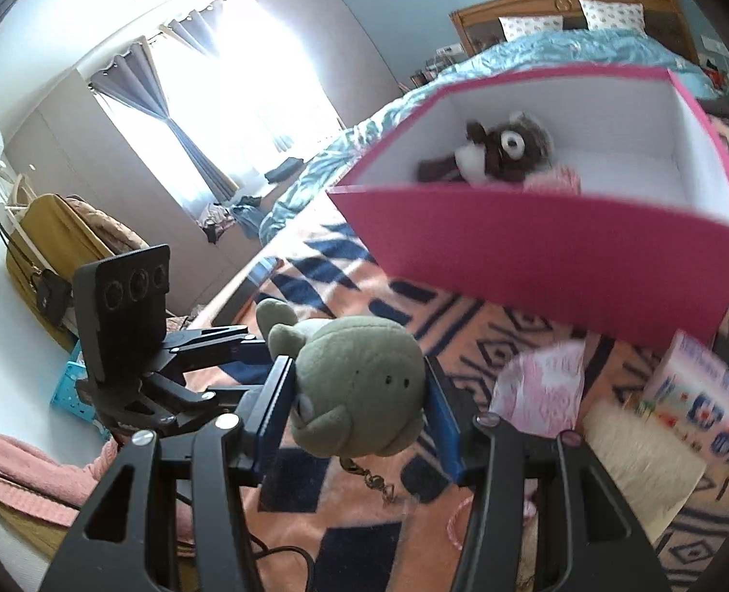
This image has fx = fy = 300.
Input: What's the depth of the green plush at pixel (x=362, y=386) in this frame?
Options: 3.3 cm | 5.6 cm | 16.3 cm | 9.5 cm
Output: 9.5 cm
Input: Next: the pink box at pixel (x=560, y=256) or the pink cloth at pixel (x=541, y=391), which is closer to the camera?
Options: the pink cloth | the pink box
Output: the pink cloth
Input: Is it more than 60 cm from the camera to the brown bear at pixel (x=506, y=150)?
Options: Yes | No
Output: No
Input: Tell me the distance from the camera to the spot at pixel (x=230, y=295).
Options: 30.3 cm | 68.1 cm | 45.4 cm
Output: 45.4 cm
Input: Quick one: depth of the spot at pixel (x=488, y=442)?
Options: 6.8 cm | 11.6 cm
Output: 6.8 cm
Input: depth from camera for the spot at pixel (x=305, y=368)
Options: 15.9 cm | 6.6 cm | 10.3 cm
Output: 10.3 cm
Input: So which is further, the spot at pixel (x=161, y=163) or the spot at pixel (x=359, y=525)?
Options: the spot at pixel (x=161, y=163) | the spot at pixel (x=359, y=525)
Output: the spot at pixel (x=161, y=163)
